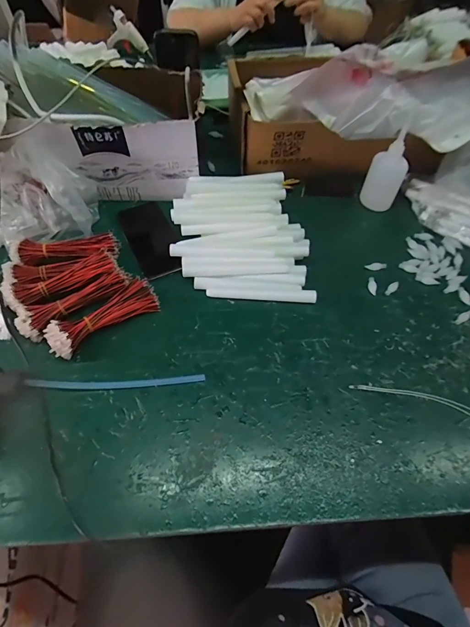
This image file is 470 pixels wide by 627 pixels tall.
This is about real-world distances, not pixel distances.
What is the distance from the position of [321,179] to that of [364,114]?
0.131 m

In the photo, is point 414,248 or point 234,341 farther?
point 414,248

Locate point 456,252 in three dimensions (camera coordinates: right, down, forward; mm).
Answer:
(346, -95, 543)

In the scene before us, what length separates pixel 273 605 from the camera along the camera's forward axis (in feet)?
1.655

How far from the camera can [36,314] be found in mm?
430

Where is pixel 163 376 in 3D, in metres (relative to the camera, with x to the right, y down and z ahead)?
(-0.087, 0.077, 0.421)

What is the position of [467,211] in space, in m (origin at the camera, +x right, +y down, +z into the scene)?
(0.377, -0.166, 0.562)

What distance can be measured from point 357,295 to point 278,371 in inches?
6.67

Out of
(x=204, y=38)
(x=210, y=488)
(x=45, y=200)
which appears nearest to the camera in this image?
(x=210, y=488)

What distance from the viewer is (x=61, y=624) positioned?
2.497 ft

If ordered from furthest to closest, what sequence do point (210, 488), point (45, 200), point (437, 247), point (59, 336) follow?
point (437, 247) → point (45, 200) → point (59, 336) → point (210, 488)

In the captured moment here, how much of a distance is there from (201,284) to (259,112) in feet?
1.211

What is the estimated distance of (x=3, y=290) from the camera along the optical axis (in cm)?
44.0

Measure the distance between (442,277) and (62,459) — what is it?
21.95 inches

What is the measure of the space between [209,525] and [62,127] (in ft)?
1.756

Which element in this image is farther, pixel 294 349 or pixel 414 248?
pixel 414 248

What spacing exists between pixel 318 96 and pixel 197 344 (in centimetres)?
42.4

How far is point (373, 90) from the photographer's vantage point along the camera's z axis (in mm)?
492

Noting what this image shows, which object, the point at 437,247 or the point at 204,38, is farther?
the point at 204,38

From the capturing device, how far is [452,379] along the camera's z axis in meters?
0.427

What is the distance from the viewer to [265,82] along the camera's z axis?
65.6cm

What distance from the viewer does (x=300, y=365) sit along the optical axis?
0.435 m

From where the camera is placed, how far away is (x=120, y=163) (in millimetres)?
540
